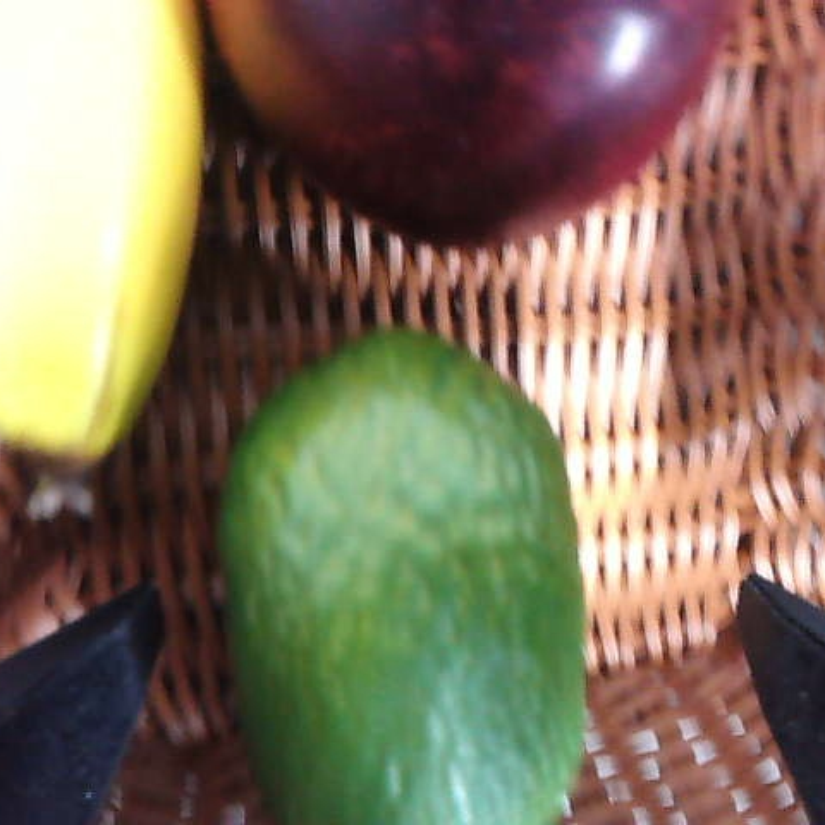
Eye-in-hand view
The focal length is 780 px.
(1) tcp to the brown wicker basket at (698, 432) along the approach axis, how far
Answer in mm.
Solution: around 44 mm
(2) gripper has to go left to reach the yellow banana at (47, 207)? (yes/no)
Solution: yes
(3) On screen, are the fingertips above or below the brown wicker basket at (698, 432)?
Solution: below
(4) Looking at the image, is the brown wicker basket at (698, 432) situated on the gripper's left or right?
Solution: right
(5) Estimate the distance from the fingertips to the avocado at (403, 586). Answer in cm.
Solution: around 2.5 cm
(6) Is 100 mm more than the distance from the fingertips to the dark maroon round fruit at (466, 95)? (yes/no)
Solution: yes
